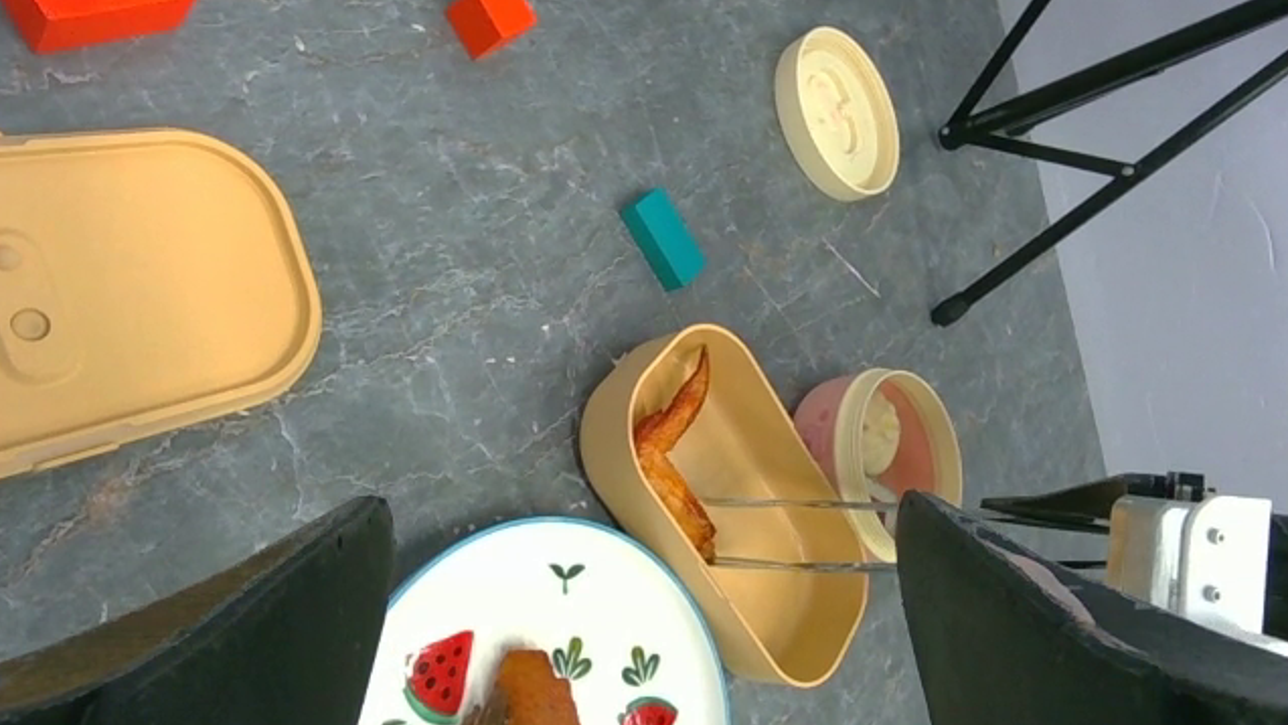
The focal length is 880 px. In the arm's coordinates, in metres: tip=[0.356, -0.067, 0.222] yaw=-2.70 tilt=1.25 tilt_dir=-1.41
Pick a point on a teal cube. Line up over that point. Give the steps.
Teal cube: at (665, 242)
Going straight down, the gripper lands at: (259, 576)
Error right in the picture ≈ 0.183 m
Error up in the picture ≈ 0.179 m
Picture right, in the arm's axes = (cos(yaw), sin(yaw)) = (cos(-2.70), sin(-2.70)) = (-0.904, -0.427)
Picture up, in the arm's axes = (-sin(yaw), cos(yaw)) = (0.427, -0.904)
Move = error right · picture right + error up · picture up = 0.183 · (-0.904, -0.427) + 0.179 · (0.427, -0.904) = (-0.089, -0.240) m
Goal = tip + move = (0.356, -0.067) + (-0.089, -0.240) = (0.267, -0.307) m
Length of the move = √((-0.089)² + (-0.240)²) = 0.256 m
Already lined up (within 0.02 m)? 0.256 ≥ 0.02, so no
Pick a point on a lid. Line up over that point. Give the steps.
Lid: at (49, 302)
Going straight down, the gripper lands at: (259, 576)
Error right in the picture ≈ -0.074 m
Error up in the picture ≈ 0.080 m
Picture right, in the arm's axes = (cos(yaw), sin(yaw)) = (cos(-2.70), sin(-2.70)) = (-0.904, -0.427)
Picture up, in the arm's axes = (-sin(yaw), cos(yaw)) = (0.427, -0.904)
Move = error right · picture right + error up · picture up = -0.074 · (-0.904, -0.427) + 0.080 · (0.427, -0.904) = (0.101, -0.041) m
Goal = tip + move = (0.356, -0.067) + (0.101, -0.041) = (0.457, -0.108) m
Length of the move = √(0.101² + (-0.041)²) = 0.109 m
Already lined up (within 0.02 m)? 0.109 ≥ 0.02, so no
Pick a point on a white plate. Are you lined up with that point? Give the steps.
White plate: at (551, 582)
Going straight down, the gripper lands at: (259, 576)
Error right in the picture ≈ 0.123 m
Error up in the picture ≈ 0.003 m
Picture right, in the arm's axes = (cos(yaw), sin(yaw)) = (cos(-2.70), sin(-2.70)) = (-0.904, -0.427)
Picture up, in the arm's axes = (-sin(yaw), cos(yaw)) = (0.427, -0.904)
Move = error right · picture right + error up · picture up = 0.123 · (-0.904, -0.427) + 0.003 · (0.427, -0.904) = (-0.110, -0.055) m
Goal = tip + move = (0.356, -0.067) + (-0.110, -0.055) = (0.246, -0.122) m
Length of the move = √((-0.110)² + (-0.055)²) = 0.123 m
Lined up (within 0.02 m)? 0.123 ≥ 0.02, so no
